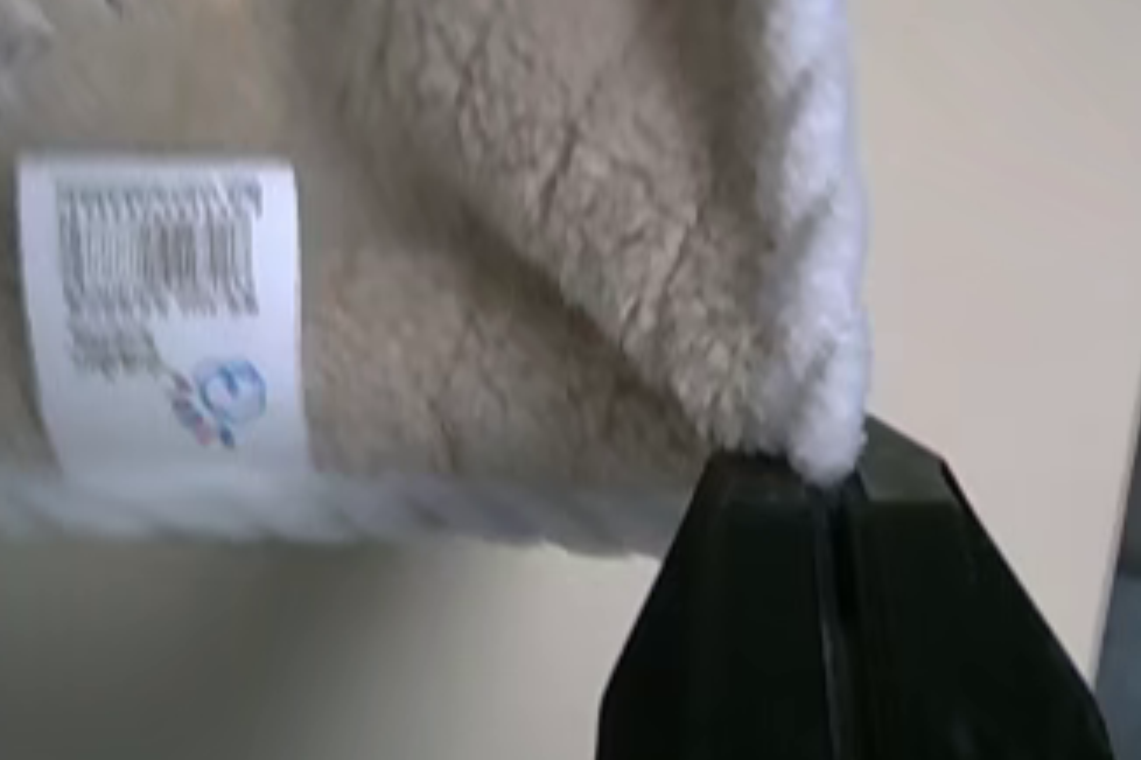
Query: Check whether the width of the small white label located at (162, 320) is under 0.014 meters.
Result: no
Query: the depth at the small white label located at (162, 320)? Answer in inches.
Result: 6.1 inches
